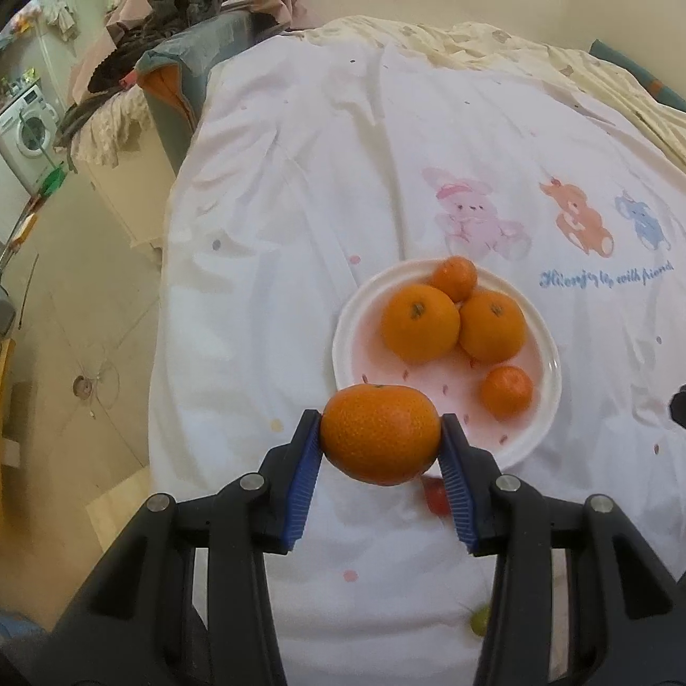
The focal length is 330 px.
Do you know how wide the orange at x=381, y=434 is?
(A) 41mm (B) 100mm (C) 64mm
(A)

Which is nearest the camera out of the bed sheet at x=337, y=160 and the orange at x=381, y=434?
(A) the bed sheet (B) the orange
(B)

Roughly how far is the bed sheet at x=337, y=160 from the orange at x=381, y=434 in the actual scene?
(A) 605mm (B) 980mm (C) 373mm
(C)

